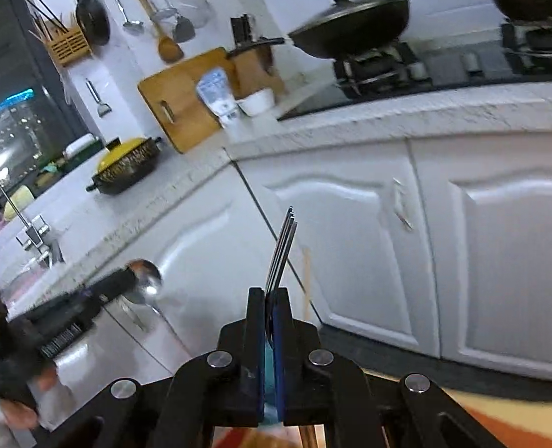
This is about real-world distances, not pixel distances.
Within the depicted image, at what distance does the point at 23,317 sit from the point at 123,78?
103.3cm

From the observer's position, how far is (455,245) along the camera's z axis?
495mm

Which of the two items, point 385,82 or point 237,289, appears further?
point 237,289

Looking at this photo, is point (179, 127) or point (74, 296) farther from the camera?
point (179, 127)

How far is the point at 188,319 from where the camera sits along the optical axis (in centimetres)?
70.6

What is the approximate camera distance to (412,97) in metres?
0.417

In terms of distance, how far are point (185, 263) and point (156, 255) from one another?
76 mm

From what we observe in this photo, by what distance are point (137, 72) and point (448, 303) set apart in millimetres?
1131

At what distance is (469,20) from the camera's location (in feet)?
1.975

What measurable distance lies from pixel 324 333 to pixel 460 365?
0.508 m

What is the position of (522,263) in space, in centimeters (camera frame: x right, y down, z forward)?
(43.3, 7.0, 40.7)

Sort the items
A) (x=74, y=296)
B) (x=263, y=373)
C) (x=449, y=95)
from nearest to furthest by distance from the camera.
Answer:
(x=263, y=373) < (x=74, y=296) < (x=449, y=95)

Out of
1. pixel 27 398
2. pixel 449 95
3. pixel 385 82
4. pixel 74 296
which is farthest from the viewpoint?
pixel 385 82

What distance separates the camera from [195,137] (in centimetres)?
94.9

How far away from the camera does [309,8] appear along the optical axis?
88.5 cm

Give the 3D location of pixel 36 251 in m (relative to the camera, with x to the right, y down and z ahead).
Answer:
(-0.784, 0.094, 0.783)

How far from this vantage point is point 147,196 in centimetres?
64.5

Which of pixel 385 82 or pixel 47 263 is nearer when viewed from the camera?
pixel 385 82

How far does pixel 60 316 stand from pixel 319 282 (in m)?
0.783

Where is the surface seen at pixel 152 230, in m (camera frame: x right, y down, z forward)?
(-0.266, 0.016, 0.626)

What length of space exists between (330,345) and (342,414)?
104.0cm

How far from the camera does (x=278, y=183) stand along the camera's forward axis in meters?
0.715

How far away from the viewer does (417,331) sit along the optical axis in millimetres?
735
